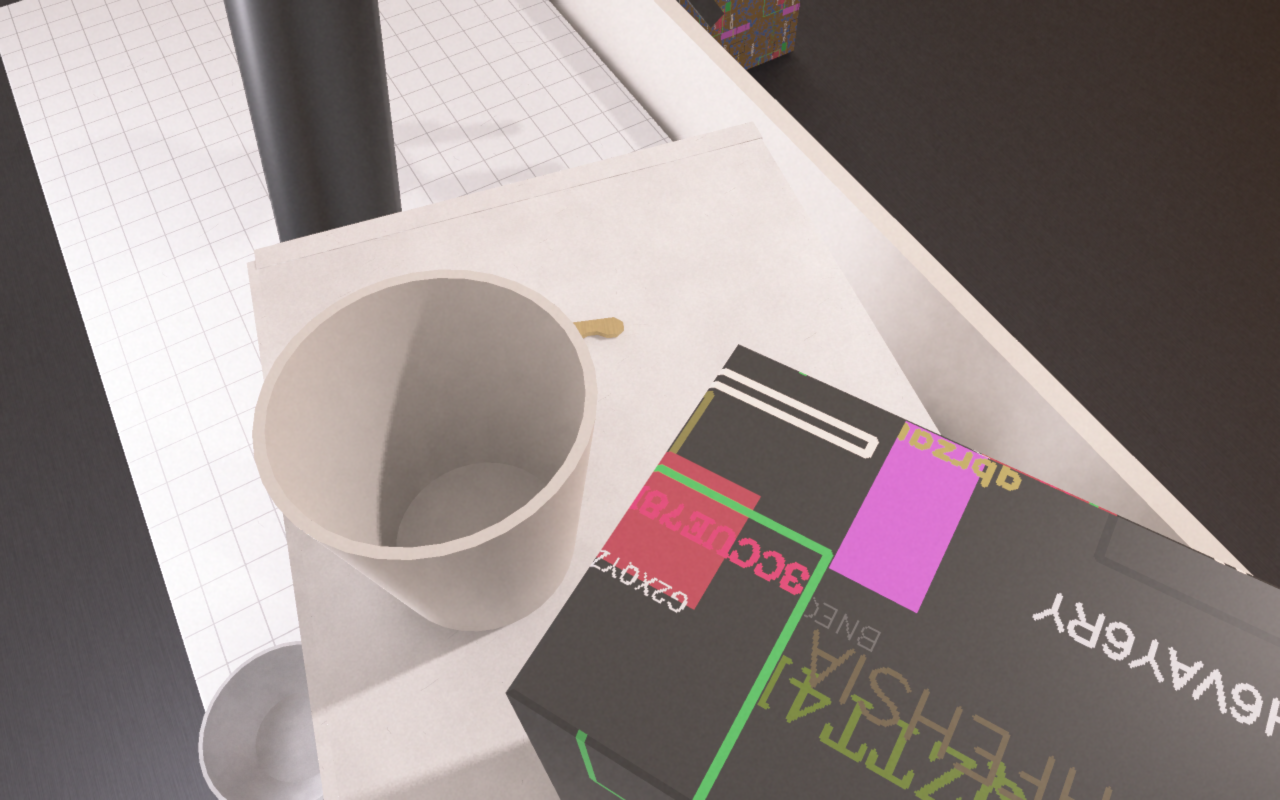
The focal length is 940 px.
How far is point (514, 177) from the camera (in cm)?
107.3
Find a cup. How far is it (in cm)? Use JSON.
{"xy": [436, 441], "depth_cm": 29.8}
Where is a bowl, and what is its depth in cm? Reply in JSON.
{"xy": [262, 731], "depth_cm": 73.9}
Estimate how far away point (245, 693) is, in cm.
74.0
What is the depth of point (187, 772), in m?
1.385
